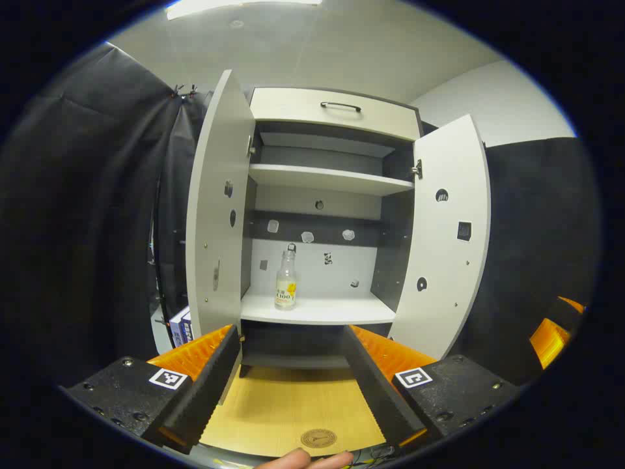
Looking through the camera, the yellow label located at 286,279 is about 0.546 m away.
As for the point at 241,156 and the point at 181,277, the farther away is the point at 181,277.
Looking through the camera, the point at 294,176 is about 0.566 m away.
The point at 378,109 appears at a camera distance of 0.466 m.
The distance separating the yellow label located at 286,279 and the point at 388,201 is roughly 0.470 m.
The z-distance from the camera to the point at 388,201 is 0.712 m.
